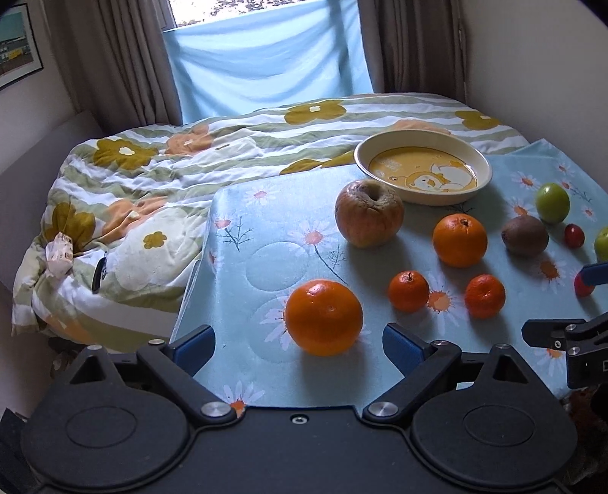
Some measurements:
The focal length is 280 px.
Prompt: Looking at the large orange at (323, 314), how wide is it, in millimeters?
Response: 59 millimeters

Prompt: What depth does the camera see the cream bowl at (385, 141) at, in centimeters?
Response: 41.6 centimeters

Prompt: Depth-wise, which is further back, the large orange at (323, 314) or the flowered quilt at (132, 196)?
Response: the flowered quilt

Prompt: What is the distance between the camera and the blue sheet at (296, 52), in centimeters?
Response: 125.9 centimeters

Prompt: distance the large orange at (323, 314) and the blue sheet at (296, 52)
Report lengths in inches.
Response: 63.4 inches

